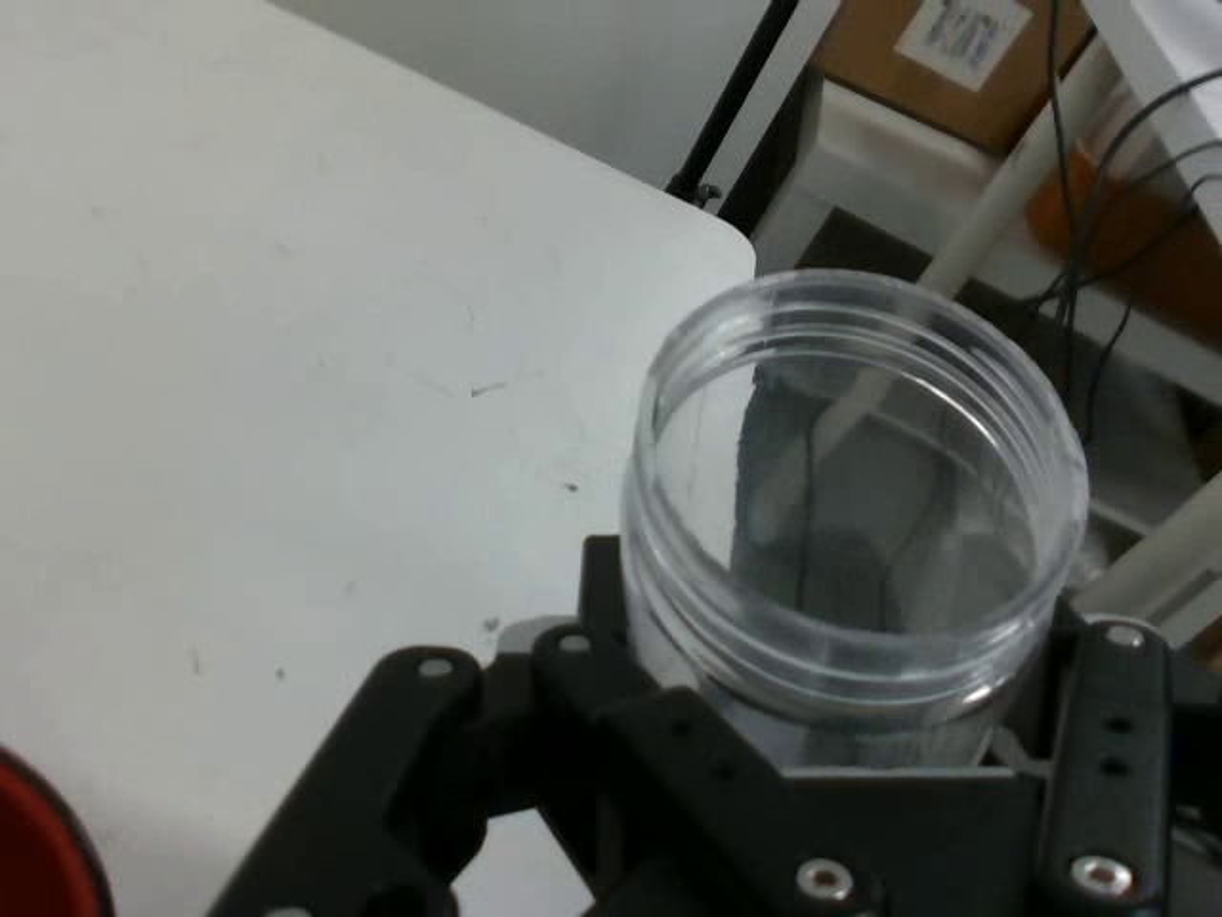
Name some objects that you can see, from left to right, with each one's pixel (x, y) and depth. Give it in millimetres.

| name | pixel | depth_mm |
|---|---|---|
| red bowl | [48, 864] | 316 |
| brown cardboard box | [974, 71] | 1196 |
| orange container | [1179, 283] | 1141 |

